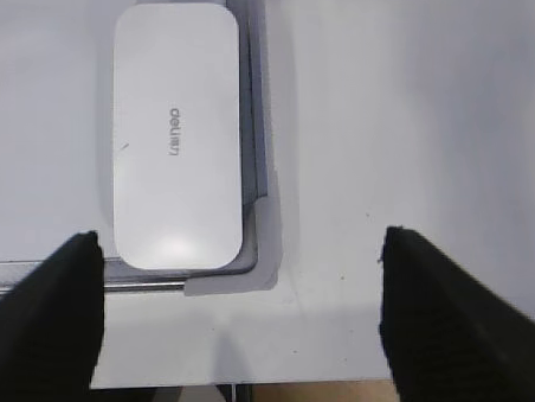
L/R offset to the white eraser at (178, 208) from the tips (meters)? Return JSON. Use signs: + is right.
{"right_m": -0.027}
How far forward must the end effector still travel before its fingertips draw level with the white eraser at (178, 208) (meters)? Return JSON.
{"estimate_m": 0.137}
